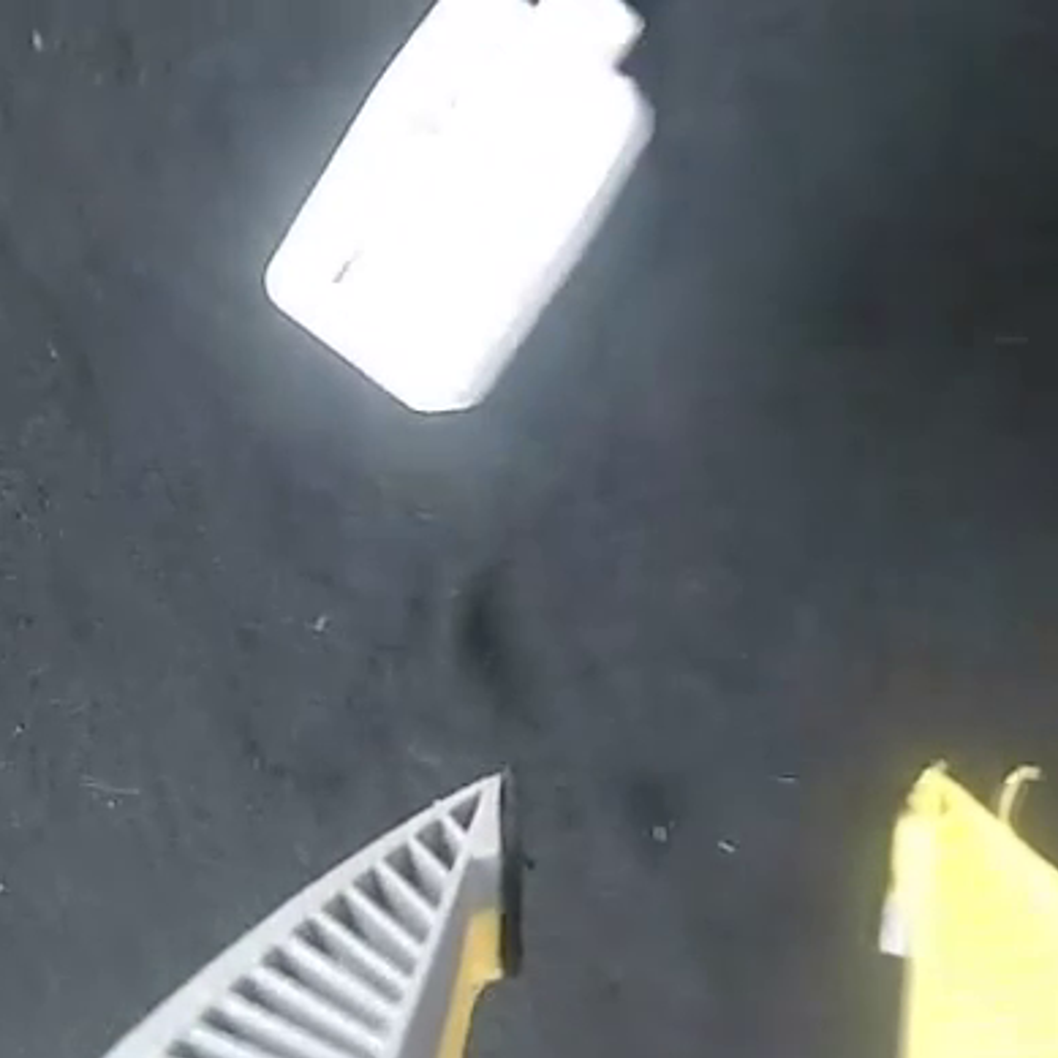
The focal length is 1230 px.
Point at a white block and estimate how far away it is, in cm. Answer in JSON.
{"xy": [458, 199], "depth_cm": 14.9}
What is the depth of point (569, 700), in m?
0.195
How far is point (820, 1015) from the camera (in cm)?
20.3
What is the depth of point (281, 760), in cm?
20.7
